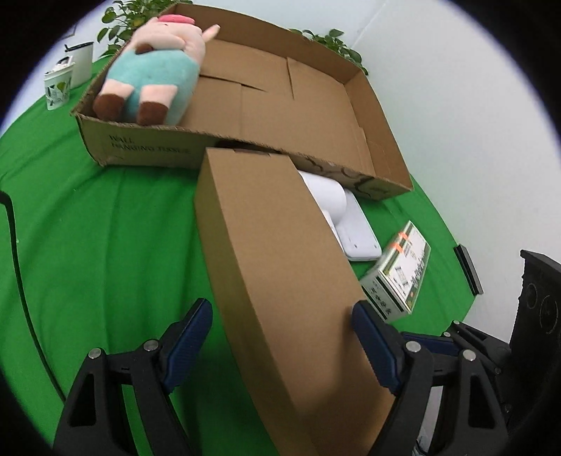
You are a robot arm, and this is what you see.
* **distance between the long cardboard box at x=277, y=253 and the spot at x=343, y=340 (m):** 0.060
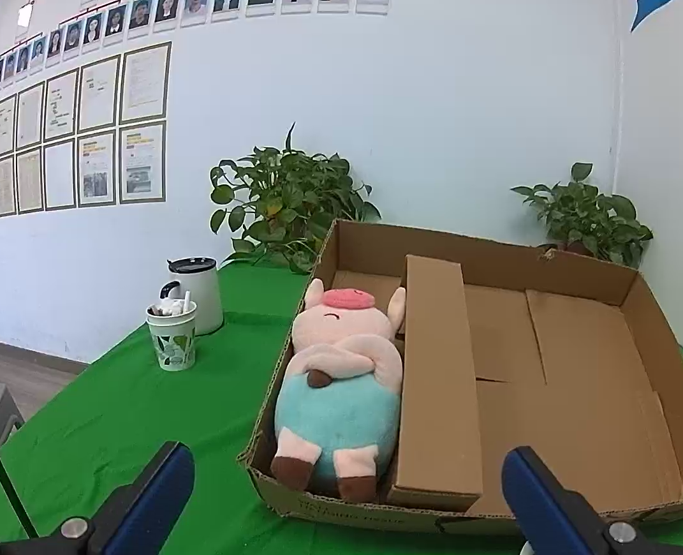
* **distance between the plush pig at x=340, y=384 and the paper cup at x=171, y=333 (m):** 0.273
